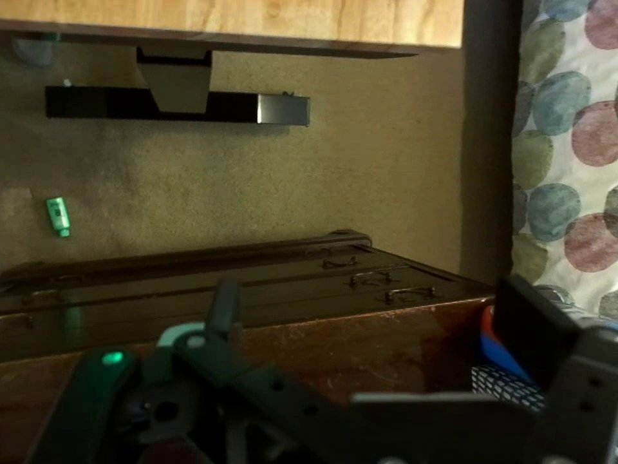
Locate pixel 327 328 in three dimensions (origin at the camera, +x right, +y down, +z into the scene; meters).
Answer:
(0.020, 0.109, 0.533)

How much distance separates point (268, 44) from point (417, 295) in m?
0.362

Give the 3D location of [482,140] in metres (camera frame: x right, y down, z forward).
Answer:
(0.488, -0.258, 1.368)

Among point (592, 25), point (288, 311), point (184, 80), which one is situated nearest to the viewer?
point (288, 311)

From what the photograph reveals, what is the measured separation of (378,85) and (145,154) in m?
0.648

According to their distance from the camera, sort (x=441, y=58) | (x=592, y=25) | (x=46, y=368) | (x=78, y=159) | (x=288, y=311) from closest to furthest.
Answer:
(x=46, y=368), (x=288, y=311), (x=592, y=25), (x=78, y=159), (x=441, y=58)

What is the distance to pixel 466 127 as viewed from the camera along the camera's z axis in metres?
1.356

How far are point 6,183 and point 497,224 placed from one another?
4.345 ft

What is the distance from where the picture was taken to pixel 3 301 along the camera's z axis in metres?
0.821

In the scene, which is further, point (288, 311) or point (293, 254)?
point (293, 254)

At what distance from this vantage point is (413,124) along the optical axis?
1327 millimetres

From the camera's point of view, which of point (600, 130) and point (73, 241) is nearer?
point (600, 130)

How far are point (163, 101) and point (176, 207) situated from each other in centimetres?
37.6

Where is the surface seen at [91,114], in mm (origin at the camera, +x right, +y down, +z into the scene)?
(-515, -278, 1089)

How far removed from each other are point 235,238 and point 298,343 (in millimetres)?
764

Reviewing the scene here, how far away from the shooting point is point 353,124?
1295mm

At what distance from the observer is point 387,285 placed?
72.1 cm

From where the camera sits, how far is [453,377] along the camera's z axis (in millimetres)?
579

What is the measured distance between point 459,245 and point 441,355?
87.2cm

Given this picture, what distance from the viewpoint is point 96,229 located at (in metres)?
1.183

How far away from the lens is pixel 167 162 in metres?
1.203

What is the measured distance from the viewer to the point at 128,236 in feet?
3.944

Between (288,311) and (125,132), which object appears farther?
(125,132)
